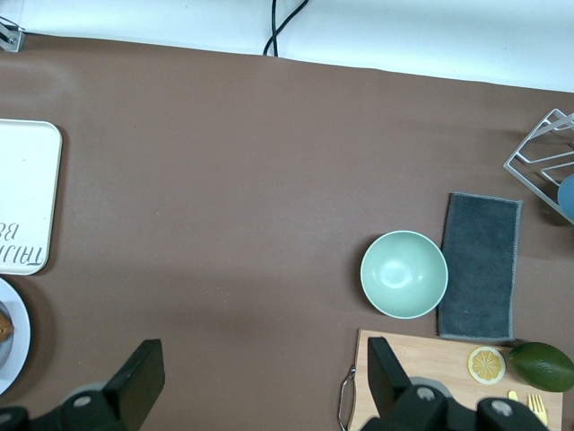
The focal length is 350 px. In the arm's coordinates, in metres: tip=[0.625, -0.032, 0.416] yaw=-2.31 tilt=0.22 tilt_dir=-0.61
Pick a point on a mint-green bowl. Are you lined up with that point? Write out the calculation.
Mint-green bowl: pixel (404, 267)
Where the gripper would land: (288, 278)
Error right in the picture ~ 0.189 m
Error up in the picture ~ 0.018 m
Picture right, in the arm's axes = (cos(yaw), sin(yaw)) = (cos(-2.31), sin(-2.31)) = (-0.674, -0.739)
Picture up, in the arm's axes = (-sin(yaw), cos(yaw)) = (0.739, -0.674)
Move = error right * picture right + error up * picture up = 0.189 * (-0.674, -0.739) + 0.018 * (0.739, -0.674) = (-0.114, -0.152) m
New position = tip + move = (0.625, -0.032) + (-0.114, -0.152) = (0.511, -0.184) m
Length of the move = sqrt((-0.114)**2 + (-0.152)**2) = 0.190 m
Lined up (within 0.02 m)? 0.190 >= 0.02, so no
